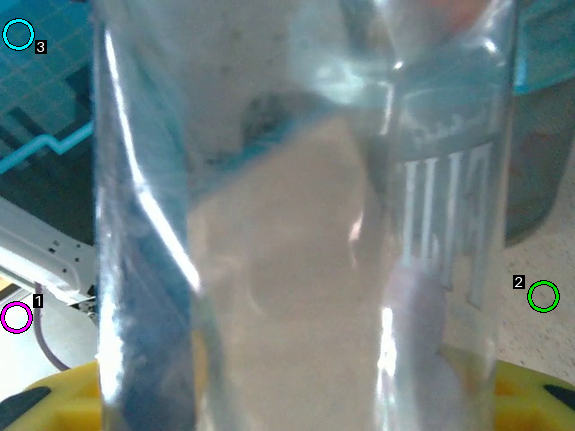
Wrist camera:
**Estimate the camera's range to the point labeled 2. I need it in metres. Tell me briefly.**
Somewhere near 0.366 m.

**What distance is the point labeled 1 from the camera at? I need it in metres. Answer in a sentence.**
The point labeled 1 sits about 0.716 m away.

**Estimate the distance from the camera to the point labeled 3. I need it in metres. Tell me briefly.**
Close to 0.516 m.

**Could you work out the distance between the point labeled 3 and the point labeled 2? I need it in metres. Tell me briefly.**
Around 0.770 m.

